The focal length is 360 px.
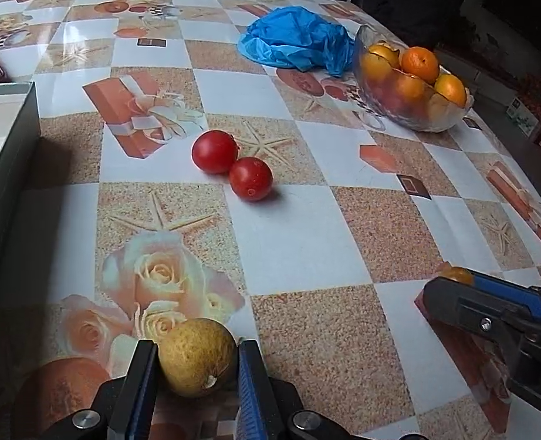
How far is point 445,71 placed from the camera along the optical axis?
0.326 meters

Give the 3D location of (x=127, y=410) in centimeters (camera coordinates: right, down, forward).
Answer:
(-3.3, 4.6, 7.3)

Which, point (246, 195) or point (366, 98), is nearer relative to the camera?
point (246, 195)

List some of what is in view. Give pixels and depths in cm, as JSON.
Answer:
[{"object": "yellow-brown fruit", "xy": [197, 356], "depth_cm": 10.2}, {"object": "white tray", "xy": [0, 184], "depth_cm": 11.7}]

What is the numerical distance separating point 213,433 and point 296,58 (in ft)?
0.990

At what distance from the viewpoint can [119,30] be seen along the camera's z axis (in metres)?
0.298

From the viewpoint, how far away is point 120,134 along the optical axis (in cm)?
19.3

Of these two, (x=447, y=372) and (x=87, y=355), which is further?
(x=447, y=372)

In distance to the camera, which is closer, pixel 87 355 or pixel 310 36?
pixel 87 355

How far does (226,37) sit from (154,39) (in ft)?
0.246

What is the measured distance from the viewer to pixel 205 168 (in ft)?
0.599

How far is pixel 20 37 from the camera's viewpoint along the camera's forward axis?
0.261 m

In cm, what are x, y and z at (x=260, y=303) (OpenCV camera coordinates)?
(-0.4, 3.5, 14.9)

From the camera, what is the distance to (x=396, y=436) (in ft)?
0.414

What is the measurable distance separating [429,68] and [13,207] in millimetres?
349

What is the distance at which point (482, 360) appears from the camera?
166mm

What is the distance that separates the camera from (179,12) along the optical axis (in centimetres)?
36.8

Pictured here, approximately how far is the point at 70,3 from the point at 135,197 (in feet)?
1.186
